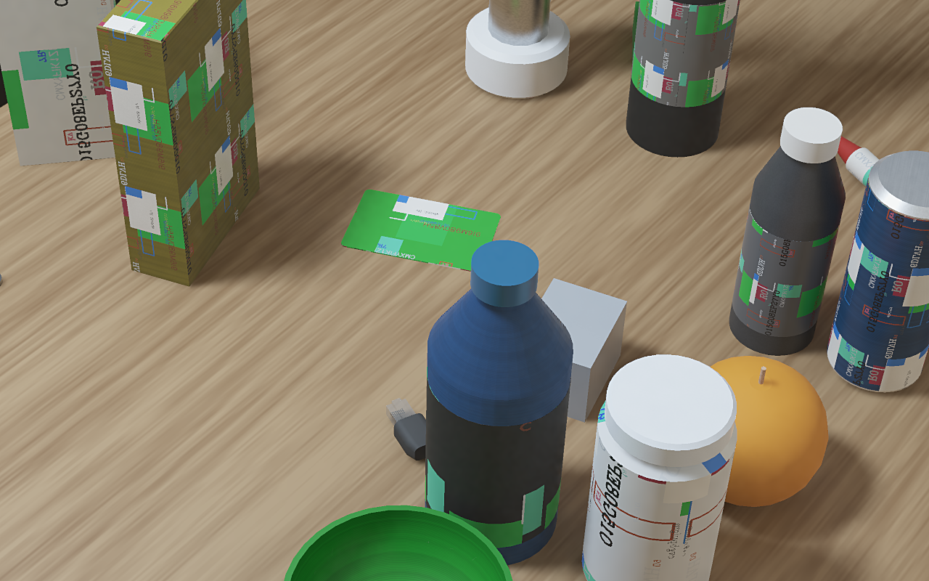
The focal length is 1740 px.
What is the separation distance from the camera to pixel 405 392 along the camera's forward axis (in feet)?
3.110

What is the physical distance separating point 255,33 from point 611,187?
28.1 cm

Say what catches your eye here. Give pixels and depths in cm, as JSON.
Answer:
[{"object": "jar", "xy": [660, 472], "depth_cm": 76.9}, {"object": "bottle", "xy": [498, 404], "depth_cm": 78.3}]

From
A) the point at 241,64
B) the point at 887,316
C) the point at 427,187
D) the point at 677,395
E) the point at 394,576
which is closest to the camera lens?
the point at 677,395

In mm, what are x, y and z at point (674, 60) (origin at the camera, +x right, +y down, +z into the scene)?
(127, -139, 1051)

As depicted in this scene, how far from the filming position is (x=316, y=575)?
826 millimetres

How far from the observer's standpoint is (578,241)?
1041mm

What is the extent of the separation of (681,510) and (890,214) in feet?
0.659

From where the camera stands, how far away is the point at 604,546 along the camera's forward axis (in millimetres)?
819

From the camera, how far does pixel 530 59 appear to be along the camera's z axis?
111.7 centimetres

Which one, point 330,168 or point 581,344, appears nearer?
point 581,344

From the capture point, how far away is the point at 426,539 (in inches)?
33.13

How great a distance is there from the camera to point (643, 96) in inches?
42.63

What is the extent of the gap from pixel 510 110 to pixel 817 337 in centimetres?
26.6

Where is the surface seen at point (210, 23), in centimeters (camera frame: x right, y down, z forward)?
(-13.7, -14.4, 93.6)

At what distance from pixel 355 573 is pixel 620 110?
0.419m

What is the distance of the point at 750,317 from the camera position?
0.965 meters

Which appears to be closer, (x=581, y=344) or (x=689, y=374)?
(x=689, y=374)
